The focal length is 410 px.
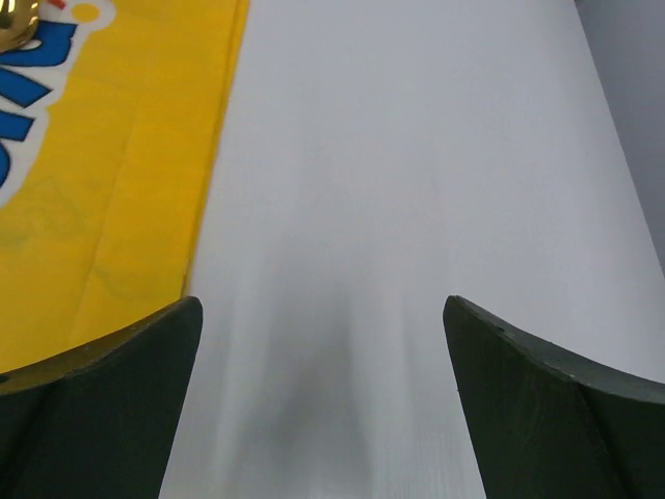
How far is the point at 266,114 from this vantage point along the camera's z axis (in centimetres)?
26.4

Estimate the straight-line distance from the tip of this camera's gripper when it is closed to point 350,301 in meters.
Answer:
0.079

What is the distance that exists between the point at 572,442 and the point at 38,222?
9.01 inches

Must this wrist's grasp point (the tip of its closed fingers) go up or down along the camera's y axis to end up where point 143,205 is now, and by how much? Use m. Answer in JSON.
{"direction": "up", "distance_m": 0.045}

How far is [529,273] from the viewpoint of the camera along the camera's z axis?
0.272 metres

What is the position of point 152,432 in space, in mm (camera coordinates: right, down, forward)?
(-48, 48, 108)

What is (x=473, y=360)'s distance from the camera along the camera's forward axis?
12.3cm

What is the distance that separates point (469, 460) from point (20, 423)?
206 mm

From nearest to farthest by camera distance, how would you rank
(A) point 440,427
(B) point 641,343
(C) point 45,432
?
1. (C) point 45,432
2. (A) point 440,427
3. (B) point 641,343

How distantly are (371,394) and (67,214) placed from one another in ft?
0.585

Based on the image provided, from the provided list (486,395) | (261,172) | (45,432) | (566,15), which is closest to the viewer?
(45,432)

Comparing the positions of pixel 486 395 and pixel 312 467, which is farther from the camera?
pixel 312 467

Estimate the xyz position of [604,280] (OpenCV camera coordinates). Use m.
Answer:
(0.196, 0.020, 0.290)

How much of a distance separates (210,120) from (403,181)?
0.130 meters

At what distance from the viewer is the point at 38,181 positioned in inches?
8.04

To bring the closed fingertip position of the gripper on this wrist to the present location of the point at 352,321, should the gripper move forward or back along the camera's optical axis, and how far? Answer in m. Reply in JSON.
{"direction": "forward", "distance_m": 0.073}

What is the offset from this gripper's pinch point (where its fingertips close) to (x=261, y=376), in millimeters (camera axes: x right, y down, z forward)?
(-31, 40, 47)

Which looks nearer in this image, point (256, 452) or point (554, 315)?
point (256, 452)

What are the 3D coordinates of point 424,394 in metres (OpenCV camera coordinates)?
(0.049, 0.075, 0.216)

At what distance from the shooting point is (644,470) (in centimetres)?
5.9

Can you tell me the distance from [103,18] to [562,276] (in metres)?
0.350

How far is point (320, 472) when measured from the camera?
187 mm

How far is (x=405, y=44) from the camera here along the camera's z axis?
0.337 meters

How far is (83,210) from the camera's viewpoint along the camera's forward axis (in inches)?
8.05

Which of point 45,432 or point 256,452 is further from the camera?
point 256,452

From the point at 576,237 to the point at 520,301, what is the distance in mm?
84

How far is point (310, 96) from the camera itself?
28.2cm
